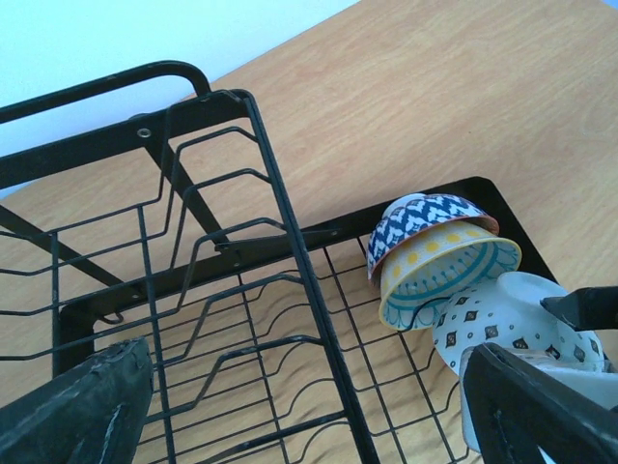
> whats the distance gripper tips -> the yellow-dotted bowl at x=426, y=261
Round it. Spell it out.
Nineteen centimetres
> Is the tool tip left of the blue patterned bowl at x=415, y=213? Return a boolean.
True
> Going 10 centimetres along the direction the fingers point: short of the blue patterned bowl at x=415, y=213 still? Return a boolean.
True
